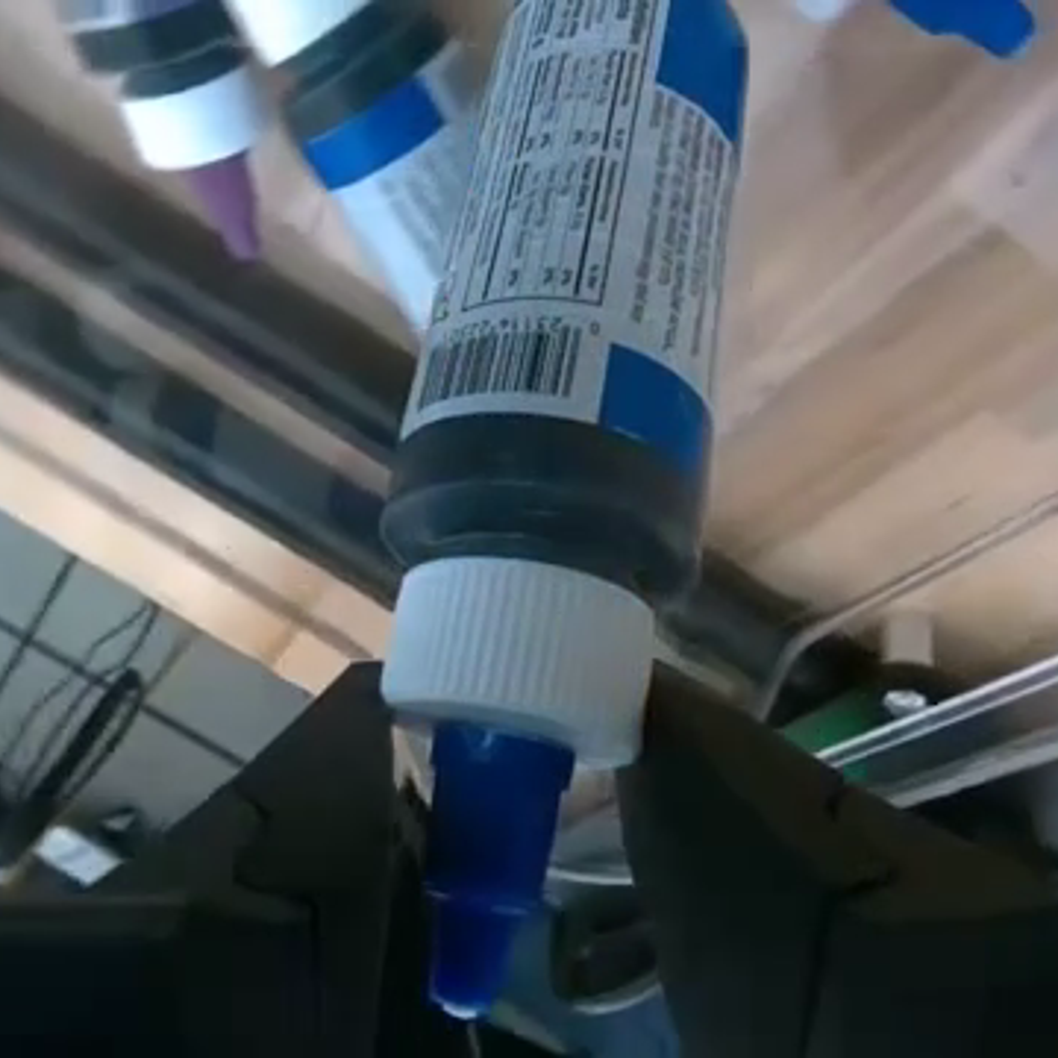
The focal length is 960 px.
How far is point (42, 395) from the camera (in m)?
0.290
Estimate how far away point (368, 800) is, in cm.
7.4
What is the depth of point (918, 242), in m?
0.187
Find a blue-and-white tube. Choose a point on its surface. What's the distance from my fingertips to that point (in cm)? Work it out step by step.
Where the fingertips would meet: at (515, 704), depth ≈ 11.0 cm
Blue-and-white tube: at (574, 280), depth ≈ 9.7 cm
Forward = object depth - fingertip depth = 9.7 - 11.0 = -1.3 cm
Right of the fingertips ≈ 0.5 cm
Down from the fingertips ≈ -4.5 cm
Total distance = sqrt(forward^2 + right^2 + down^2) = sqrt((-1.3)^2 + 0.5^2 + (-4.5)^2) = 4.7 cm
